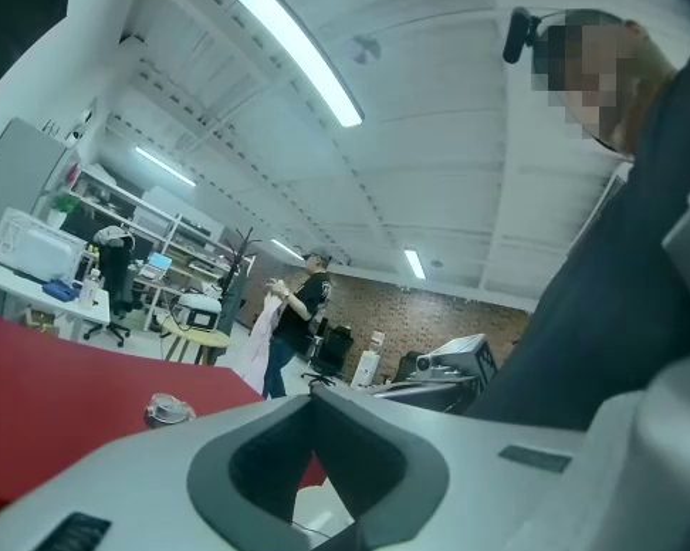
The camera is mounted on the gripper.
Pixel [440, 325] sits 4.23m from the camera.
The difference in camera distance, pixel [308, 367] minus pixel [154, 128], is 2.32m.
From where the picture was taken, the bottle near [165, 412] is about 0.21m away.
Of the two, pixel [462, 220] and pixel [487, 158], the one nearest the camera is pixel [487, 158].
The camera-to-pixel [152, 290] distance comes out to 2.77m.
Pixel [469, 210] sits 2.55m from the camera.
